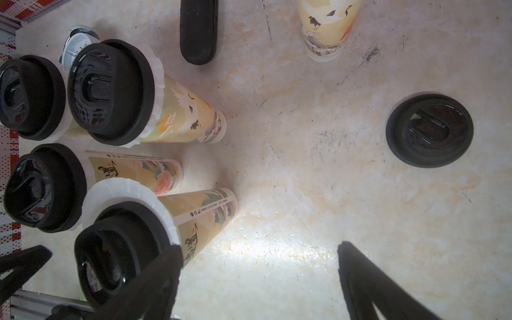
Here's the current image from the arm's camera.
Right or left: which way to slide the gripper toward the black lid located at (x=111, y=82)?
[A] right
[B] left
B

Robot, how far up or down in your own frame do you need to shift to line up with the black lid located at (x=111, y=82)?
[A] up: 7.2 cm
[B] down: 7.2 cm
A

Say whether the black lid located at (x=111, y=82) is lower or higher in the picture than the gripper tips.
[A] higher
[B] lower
A

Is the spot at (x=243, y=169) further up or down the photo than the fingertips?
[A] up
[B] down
A

